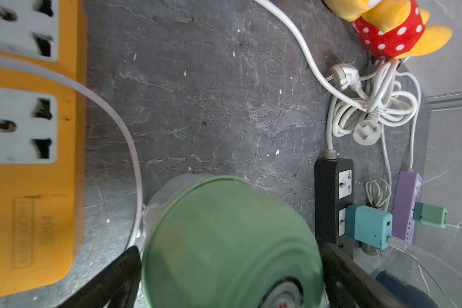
Does moving the gripper forward 200 mm result in the fingertips stopping short of the teal adapter?
A) No
B) Yes
A
Is the claw currently positioned left of the teal adapter?
A) Yes
B) No
A
Going sideways, which direction moves the gripper toward the black power strip: right or left?
A) right
B) left
A
